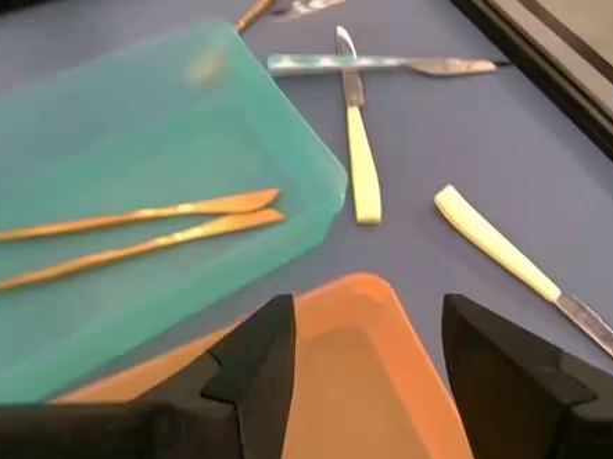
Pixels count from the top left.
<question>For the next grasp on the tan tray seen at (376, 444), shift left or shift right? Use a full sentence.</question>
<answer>To line up with the tan tray seen at (376, 444), the gripper must shift right.</answer>
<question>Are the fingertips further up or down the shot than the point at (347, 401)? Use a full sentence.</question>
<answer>In the shot, the fingertips appear further up.</answer>
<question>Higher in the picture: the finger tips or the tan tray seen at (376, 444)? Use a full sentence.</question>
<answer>The finger tips are higher in the picture.</answer>
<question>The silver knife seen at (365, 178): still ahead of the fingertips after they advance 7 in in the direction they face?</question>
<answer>Yes.</answer>
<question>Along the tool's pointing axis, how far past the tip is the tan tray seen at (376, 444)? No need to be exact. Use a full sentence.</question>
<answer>In the pointing direction, the distance still to close between the jaws and the tan tray seen at (376, 444) is 0.11 m.</answer>
